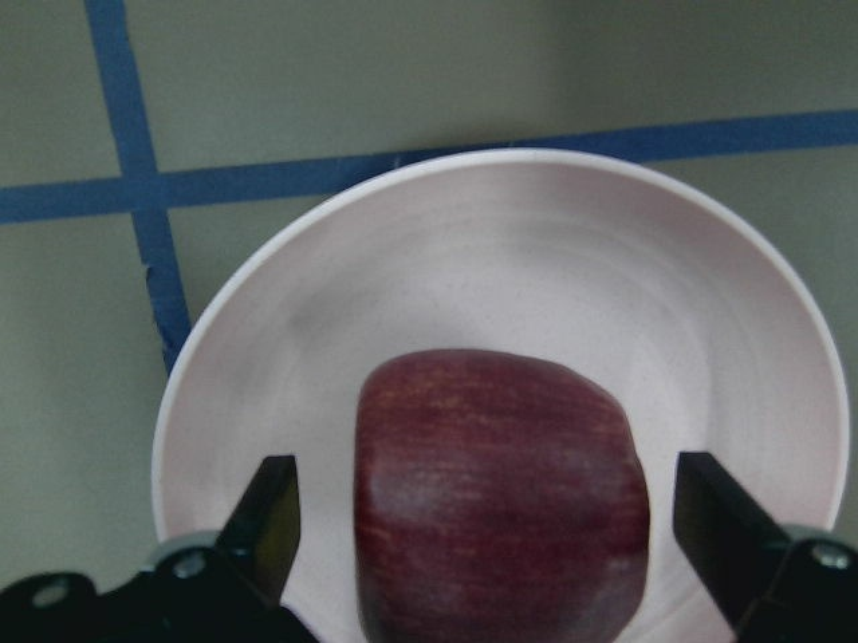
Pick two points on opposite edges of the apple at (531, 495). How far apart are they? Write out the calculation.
Real size ≈ 6.0 cm
Edge pixels: (354, 495), (646, 495)
Size in the image = 646 − 354 = 292 px
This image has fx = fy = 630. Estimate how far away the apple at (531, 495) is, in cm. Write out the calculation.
Distance = focal length × real size / size in the image = 630 × 6.0 / 292 = 12.9 cm
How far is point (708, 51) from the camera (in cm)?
17.1
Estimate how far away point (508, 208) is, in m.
0.17
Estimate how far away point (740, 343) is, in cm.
18.2
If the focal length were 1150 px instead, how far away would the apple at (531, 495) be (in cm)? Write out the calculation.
Distance = focal length × real size / size in the image = 1150 × 6.0 / 292 = 23.6 cm
